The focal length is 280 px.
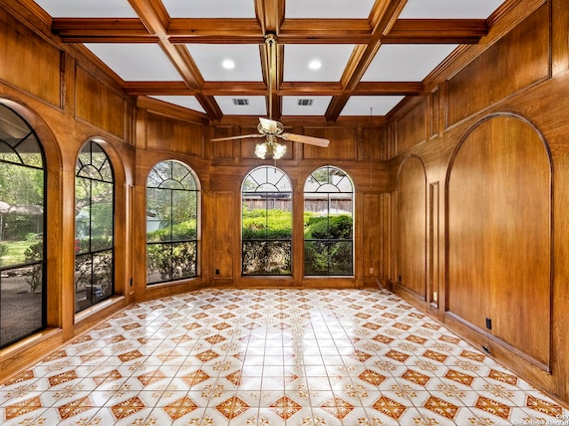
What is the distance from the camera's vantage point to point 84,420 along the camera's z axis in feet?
6.84

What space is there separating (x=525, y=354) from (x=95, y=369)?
14.0 ft

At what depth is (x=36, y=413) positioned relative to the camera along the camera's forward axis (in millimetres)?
2145

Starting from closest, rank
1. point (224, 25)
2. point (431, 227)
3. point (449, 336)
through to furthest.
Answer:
point (224, 25) → point (449, 336) → point (431, 227)

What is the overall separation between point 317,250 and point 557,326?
4.21 m

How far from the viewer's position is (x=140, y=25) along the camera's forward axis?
9.72 ft

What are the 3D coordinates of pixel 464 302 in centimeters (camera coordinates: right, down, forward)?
(230, 114, 357)

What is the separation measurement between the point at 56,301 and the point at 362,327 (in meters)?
3.93

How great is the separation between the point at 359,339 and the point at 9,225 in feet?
14.0

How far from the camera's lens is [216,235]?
5.86 m

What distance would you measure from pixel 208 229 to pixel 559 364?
531cm

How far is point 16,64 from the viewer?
8.85ft

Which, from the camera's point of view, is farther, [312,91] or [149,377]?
[312,91]

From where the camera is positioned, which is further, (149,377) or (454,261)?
(454,261)

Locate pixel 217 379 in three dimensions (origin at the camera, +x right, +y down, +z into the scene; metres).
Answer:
(-0.65, 1.60, 2.64)

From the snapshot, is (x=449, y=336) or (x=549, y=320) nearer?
(x=549, y=320)

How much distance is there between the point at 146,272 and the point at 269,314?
249 cm

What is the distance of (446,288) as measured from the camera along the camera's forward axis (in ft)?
12.9

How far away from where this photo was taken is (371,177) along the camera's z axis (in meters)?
5.97

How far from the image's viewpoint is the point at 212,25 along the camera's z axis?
296 cm

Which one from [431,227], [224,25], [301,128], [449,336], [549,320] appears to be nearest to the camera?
[549,320]

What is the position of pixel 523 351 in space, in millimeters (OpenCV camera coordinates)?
(2315, 1348, 2722)

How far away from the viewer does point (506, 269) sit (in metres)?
2.93
